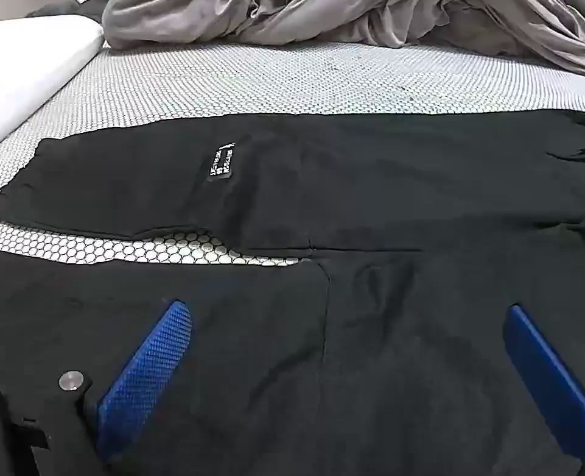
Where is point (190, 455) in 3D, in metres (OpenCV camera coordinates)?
(-0.057, 0.115, 0.172)

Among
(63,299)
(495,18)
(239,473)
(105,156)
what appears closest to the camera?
(239,473)

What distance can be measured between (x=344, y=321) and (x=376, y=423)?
0.070 metres

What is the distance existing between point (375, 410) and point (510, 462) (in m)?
0.087

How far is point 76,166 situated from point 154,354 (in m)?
0.363

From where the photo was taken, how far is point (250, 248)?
29.2cm

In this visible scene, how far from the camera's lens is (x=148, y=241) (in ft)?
1.001

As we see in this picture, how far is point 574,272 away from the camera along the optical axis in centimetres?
26.1

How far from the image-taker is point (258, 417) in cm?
19.0

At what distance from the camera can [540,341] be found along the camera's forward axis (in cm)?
8.3

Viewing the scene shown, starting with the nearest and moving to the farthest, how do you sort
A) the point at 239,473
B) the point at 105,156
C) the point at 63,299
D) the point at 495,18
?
the point at 239,473
the point at 63,299
the point at 105,156
the point at 495,18

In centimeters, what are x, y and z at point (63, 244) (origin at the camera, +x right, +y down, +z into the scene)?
(-20.6, 1.1, 29.5)

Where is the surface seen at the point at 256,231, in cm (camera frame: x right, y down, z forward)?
(-3.0, -0.5, 31.2)

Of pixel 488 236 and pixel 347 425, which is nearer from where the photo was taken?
pixel 347 425

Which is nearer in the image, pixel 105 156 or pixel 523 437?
pixel 523 437

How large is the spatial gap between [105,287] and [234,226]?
0.117 m

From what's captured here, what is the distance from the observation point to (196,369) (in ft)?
0.681

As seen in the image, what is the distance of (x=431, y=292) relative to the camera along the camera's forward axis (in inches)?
9.98

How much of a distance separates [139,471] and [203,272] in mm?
139

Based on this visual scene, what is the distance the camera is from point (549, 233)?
300mm

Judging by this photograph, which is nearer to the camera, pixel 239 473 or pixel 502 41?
pixel 239 473

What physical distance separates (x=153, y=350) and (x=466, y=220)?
299 millimetres

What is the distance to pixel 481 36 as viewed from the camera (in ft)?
2.252
